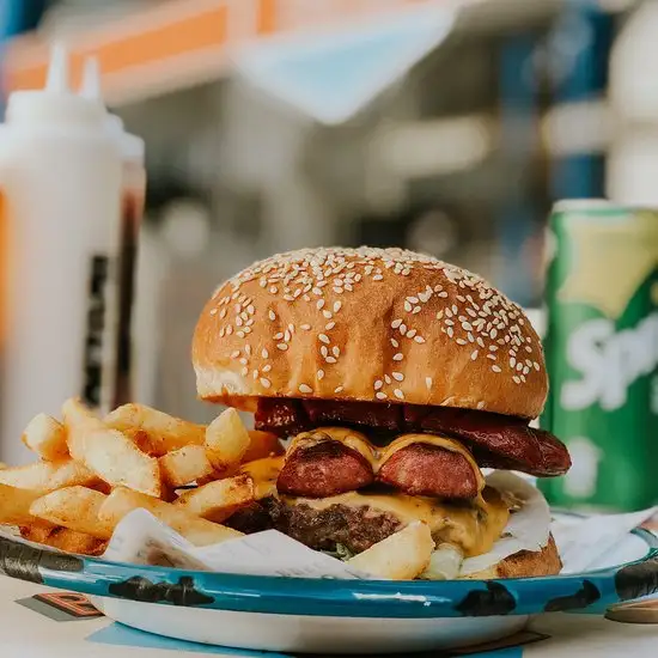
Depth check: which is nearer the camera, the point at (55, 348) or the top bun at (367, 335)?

the top bun at (367, 335)

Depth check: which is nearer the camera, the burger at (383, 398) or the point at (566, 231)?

the burger at (383, 398)

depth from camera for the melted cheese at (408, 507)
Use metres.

0.48 m

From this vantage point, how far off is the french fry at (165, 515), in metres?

0.45 m

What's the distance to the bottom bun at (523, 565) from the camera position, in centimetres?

49 cm

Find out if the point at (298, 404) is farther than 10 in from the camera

yes

